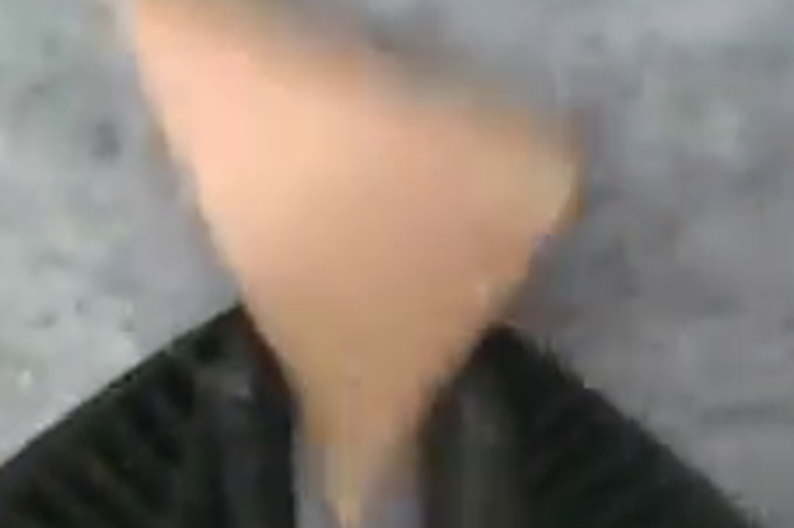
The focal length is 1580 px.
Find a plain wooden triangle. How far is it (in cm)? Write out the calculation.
Pixel: (383, 204)
Endpoints: (218, 246), (515, 112)
Span in pixels = √((515 − 218)² + (246 − 112)²) = 326 px
True span ≈ 2.2 cm
Depth = focal length × true span / span in pixels = 1580 × 2.2 / 326 = 10.7 cm
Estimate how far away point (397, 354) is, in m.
0.108
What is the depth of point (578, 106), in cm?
10.8
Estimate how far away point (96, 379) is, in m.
0.118
